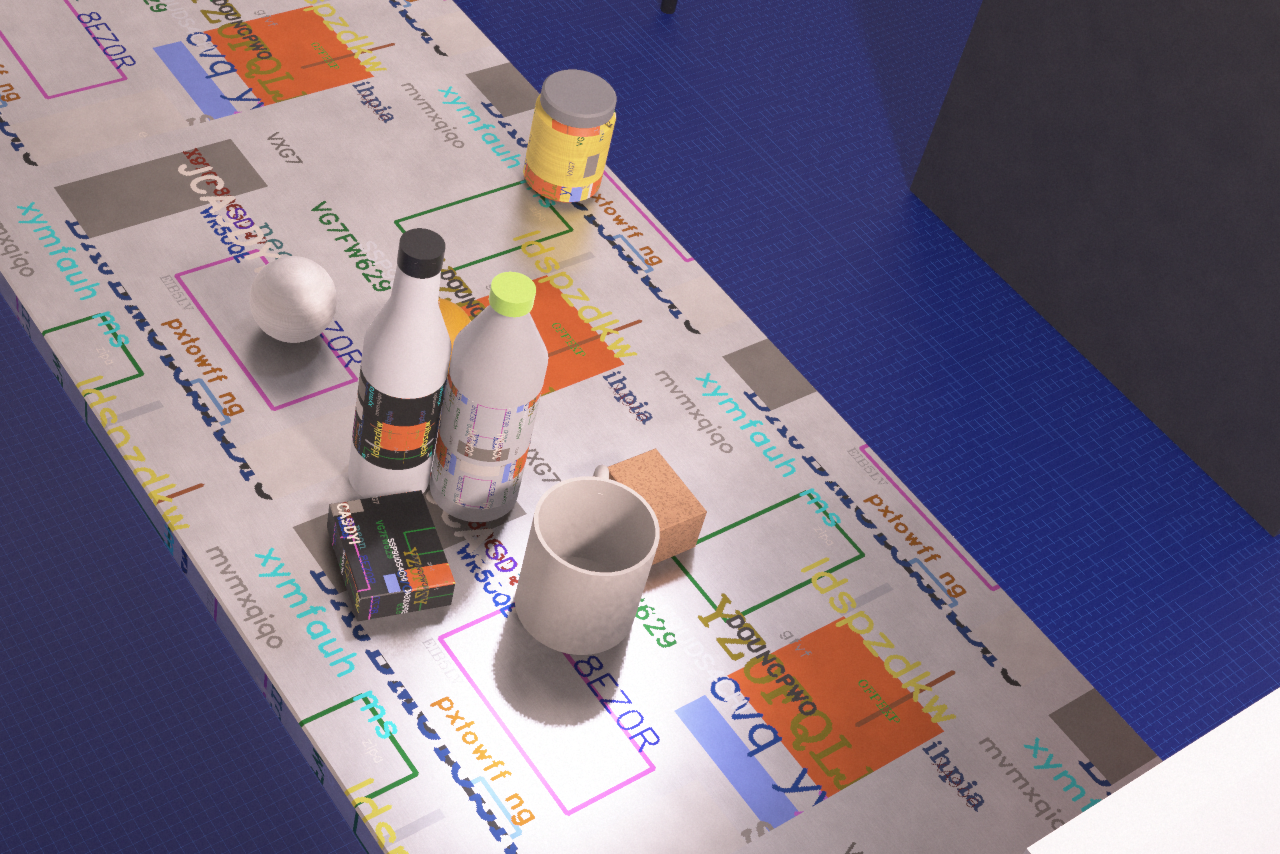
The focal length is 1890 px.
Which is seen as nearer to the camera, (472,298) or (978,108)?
(472,298)

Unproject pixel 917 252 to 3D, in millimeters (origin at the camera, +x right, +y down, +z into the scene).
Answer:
(461, -290, 3150)

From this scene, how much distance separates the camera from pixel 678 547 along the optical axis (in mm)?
1390

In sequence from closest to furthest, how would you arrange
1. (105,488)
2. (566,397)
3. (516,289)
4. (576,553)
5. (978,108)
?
(516,289) < (576,553) < (566,397) < (105,488) < (978,108)

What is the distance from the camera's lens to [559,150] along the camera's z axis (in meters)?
1.59

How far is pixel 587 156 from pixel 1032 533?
1378mm

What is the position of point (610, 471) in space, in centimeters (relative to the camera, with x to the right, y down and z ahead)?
(-2.2, 3.2, 138.3)

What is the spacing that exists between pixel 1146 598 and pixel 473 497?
63.71 inches

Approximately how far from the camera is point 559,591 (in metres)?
1.27

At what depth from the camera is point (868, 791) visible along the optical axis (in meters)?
1.29

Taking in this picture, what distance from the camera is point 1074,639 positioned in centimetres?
264.7

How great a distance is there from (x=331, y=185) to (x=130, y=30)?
0.847 ft

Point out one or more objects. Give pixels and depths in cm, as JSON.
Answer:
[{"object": "box", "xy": [390, 555], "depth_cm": 131.2}, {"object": "mug", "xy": [590, 541], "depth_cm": 135.9}]

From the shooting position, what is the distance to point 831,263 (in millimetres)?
3089

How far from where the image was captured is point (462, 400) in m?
1.30

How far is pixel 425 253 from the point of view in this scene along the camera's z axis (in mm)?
1224

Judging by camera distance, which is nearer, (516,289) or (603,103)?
(516,289)

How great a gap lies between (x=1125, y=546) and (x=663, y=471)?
5.136 feet
